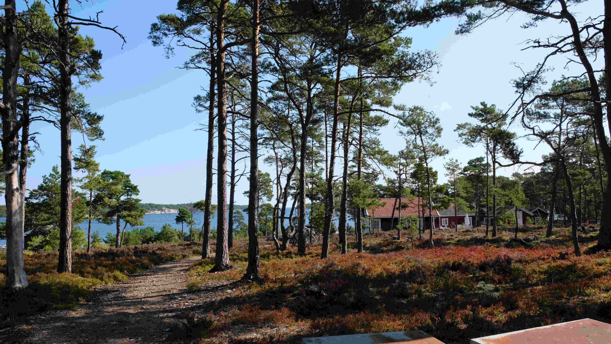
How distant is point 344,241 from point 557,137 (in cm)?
1213

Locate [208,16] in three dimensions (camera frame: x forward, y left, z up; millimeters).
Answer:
(15633, 4649, 7483)

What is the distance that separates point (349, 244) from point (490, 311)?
22268mm

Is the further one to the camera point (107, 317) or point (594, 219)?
point (594, 219)

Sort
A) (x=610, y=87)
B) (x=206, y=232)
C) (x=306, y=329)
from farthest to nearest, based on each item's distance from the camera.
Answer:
(x=206, y=232), (x=610, y=87), (x=306, y=329)

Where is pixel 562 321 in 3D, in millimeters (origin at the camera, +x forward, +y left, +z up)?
(6074, -4806, -2788)

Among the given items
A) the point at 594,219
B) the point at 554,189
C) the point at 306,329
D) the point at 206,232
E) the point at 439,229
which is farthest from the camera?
the point at 594,219

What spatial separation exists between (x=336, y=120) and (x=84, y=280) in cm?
1266

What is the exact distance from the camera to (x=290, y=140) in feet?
78.0

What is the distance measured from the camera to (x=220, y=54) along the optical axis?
1335 cm

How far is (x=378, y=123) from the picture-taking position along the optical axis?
22.6 metres

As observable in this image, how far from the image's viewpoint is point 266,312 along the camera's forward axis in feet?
24.3

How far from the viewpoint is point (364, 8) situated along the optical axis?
33.8 feet

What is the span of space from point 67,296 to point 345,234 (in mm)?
13835

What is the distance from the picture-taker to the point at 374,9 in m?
10.8

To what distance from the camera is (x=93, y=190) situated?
116 feet

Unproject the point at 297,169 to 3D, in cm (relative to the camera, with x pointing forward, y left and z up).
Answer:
(3241, 81, 24)

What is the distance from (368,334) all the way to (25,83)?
16.9m

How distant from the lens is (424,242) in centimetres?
2773

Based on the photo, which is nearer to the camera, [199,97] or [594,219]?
[199,97]

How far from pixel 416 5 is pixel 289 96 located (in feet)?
20.2

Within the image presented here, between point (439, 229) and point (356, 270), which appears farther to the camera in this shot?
point (439, 229)

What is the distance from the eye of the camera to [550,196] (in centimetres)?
4459
